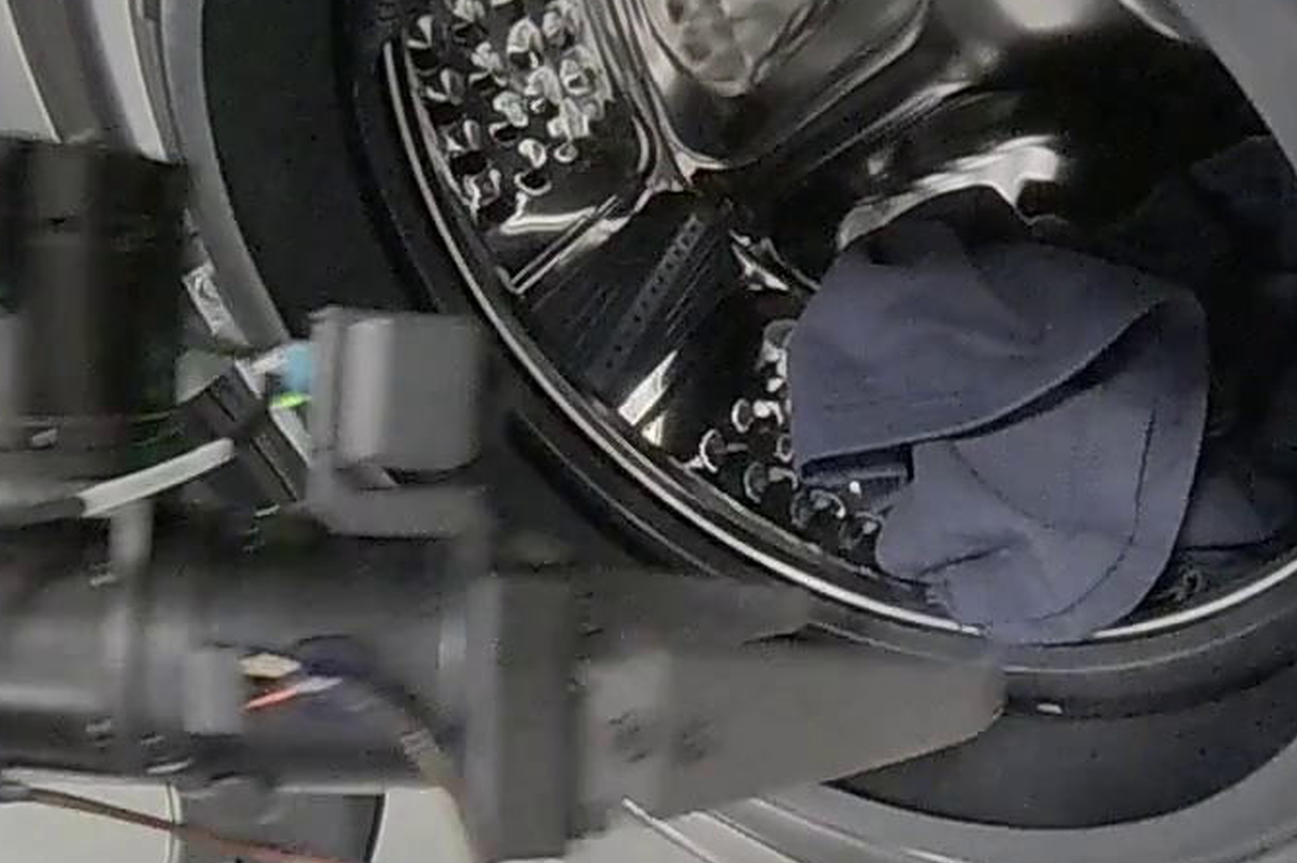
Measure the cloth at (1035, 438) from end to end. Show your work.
True size ~ 14.9 cm
Endpoints: (797, 323), (1188, 512)
Size in pixels = sqrt((1188 - 797)**2 + (512 - 323)**2) = 434 px
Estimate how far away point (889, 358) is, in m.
0.34
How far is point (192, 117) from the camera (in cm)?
23.9
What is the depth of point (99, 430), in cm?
16.3
